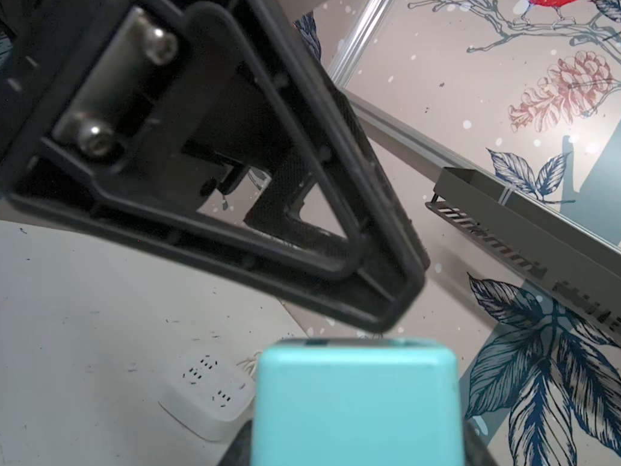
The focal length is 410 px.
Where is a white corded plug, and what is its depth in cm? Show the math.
Pixel: (209, 396)
Endpoints: (183, 424), (231, 360)
Span in the image = sqrt((231 - 183)^2 + (424 - 360)^2) = 80 px
Actual span ≈ 9.3 cm
Distance from the camera = focal length * actual span / span in the image = 410 * 9.3 / 80 = 47.7 cm
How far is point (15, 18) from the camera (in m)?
0.12
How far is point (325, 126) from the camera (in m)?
0.08
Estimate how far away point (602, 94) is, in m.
0.65
